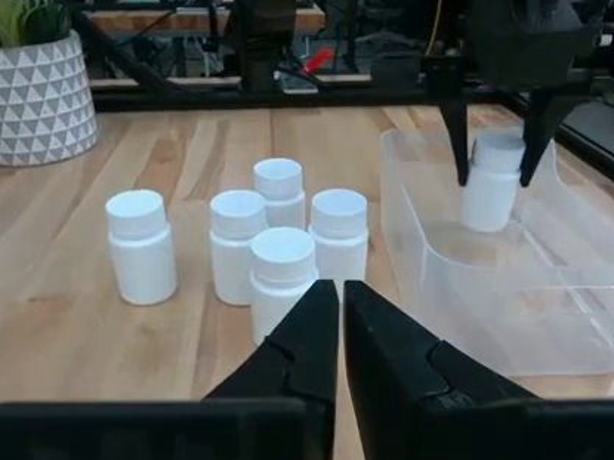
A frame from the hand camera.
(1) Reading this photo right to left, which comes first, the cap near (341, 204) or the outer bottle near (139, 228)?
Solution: The cap.
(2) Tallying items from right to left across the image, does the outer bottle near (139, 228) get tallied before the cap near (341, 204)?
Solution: No.
